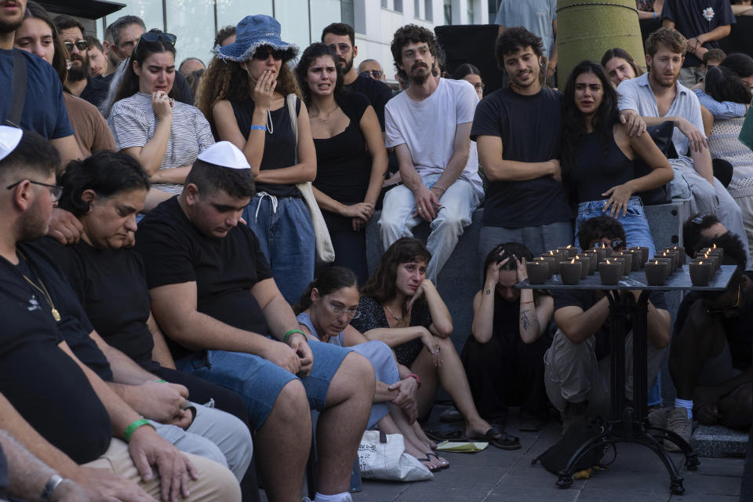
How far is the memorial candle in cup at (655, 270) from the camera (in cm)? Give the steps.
Edge pixels: (656, 258), (656, 286)
Physical span ≈ 12.5 cm
Span in pixels = 286 - 258 = 28 px
Focal length ≈ 960 px
Depth = focal length × physical span / span in pixels = 960 × 12.5 / 28 = 428.6 cm
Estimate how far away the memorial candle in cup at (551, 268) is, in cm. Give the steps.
Edge pixels: (541, 255), (551, 277)
Physical span ≈ 12.0 cm
Span in pixels = √((551 - 541)² + (277 - 255)²) = 24 px
Depth = focal length × physical span / span in pixels = 960 × 12.0 / 24 = 480.0 cm
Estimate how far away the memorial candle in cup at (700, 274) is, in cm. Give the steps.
Edge pixels: (701, 260), (701, 286)
Physical span ≈ 12.0 cm
Span in pixels = 286 - 260 = 26 px
Depth = focal length × physical span / span in pixels = 960 × 12.0 / 26 = 443.1 cm
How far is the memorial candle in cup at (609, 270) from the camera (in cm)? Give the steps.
Edge pixels: (611, 258), (611, 285)
Physical span ≈ 12.3 cm
Span in pixels = 285 - 258 = 27 px
Depth = focal length × physical span / span in pixels = 960 × 12.3 / 27 = 437.3 cm
